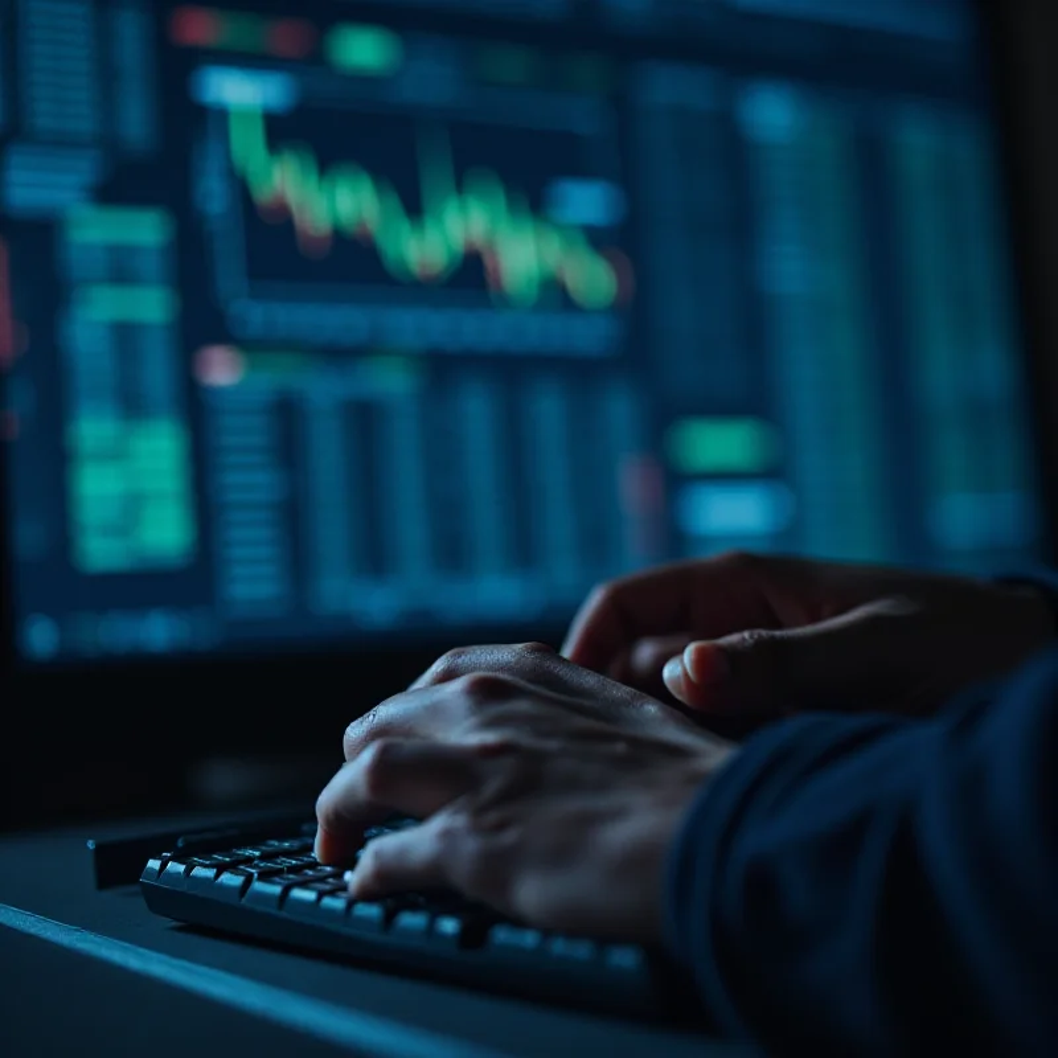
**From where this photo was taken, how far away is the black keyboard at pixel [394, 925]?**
739 mm.

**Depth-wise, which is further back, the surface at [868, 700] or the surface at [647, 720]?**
The surface at [868, 700].

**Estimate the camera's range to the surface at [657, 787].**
741 mm.

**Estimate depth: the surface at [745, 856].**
679 mm.

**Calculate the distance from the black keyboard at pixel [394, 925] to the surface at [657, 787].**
107 mm.

